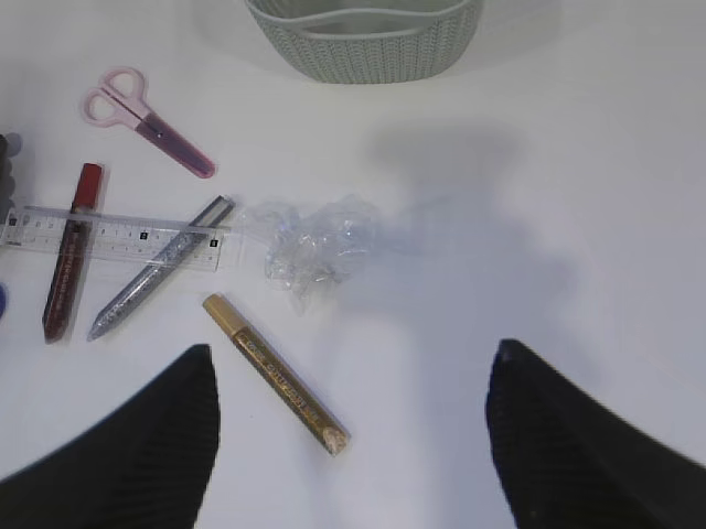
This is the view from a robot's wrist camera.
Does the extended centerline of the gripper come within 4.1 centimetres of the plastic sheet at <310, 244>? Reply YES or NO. NO.
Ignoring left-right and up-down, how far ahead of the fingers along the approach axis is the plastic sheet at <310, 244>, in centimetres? 24.0
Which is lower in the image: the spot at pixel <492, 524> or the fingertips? The spot at pixel <492, 524>.
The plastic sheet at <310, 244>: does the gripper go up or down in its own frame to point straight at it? down
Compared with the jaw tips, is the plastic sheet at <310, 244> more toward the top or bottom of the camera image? Top.
